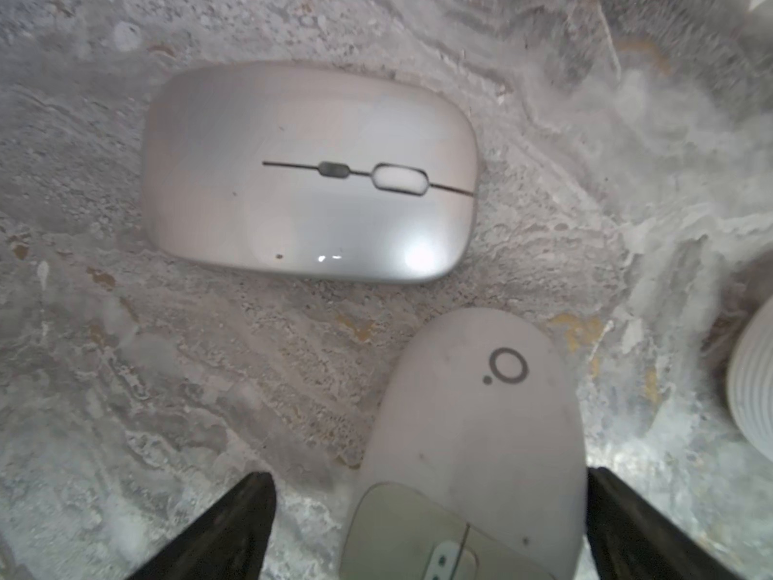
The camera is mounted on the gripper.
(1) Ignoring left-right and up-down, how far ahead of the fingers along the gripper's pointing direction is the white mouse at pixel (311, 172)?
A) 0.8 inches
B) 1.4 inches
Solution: B
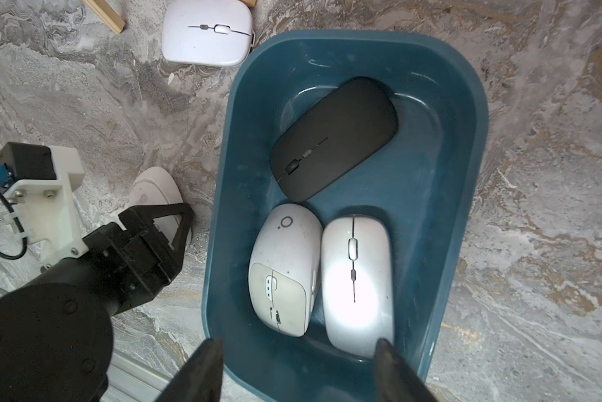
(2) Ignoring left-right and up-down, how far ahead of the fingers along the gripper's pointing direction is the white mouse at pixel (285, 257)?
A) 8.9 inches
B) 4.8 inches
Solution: B
